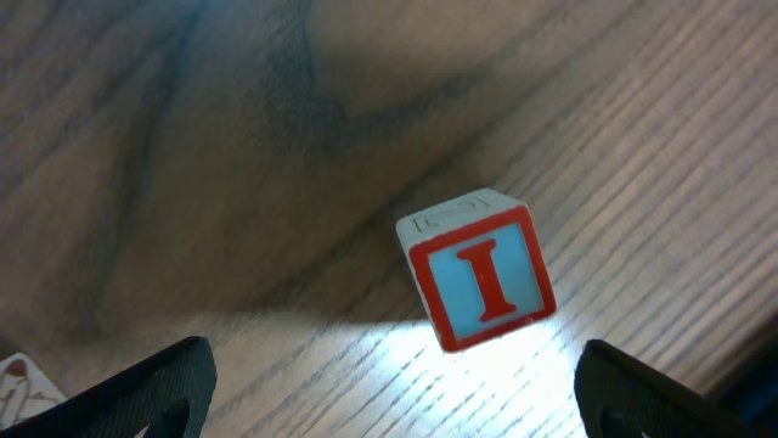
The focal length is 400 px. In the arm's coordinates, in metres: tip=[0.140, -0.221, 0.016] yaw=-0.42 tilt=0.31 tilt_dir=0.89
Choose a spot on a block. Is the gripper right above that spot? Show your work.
Block: at (468, 239)
Spot straight below the gripper: (381, 314)
Gap right in the picture: about 0.017 m
Gap up in the picture: about 0.031 m
Picture right, in the arm's axes = (cos(yaw), sin(yaw)) = (cos(-0.42), sin(-0.42)) = (0.913, -0.408)
Picture up, in the arm's axes = (-sin(yaw), cos(yaw)) = (0.408, 0.913)
Move = gap right * picture right + gap up * picture up = 0.017 * (0.913, -0.408) + 0.031 * (0.408, 0.913) = (0.028, 0.021) m
New position = tip + move = (0.140, -0.221) + (0.028, 0.021) = (0.168, -0.200) m
Length of the move = sqrt(0.028^2 + 0.021^2) = 0.035 m
Lined up (within 0.02 m)? 0.035 >= 0.02, so no
